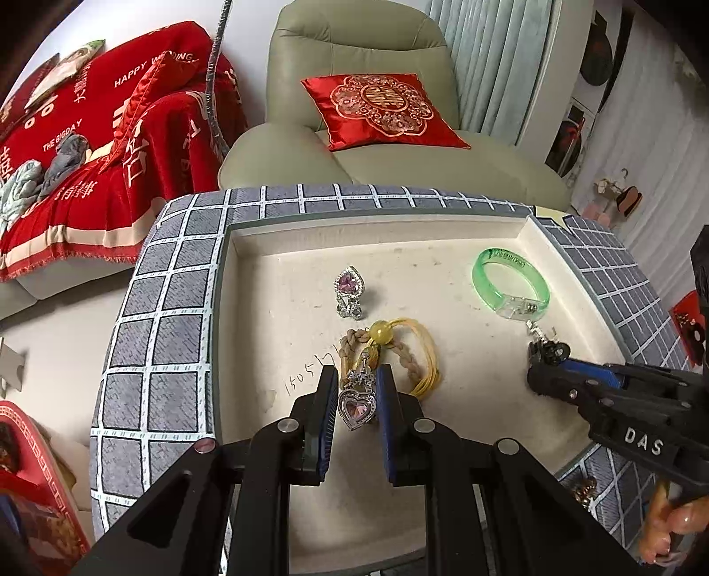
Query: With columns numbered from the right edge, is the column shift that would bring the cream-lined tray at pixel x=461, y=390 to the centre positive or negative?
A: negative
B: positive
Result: B
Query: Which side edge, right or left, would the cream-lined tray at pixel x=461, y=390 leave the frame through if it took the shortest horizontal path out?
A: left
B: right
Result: B
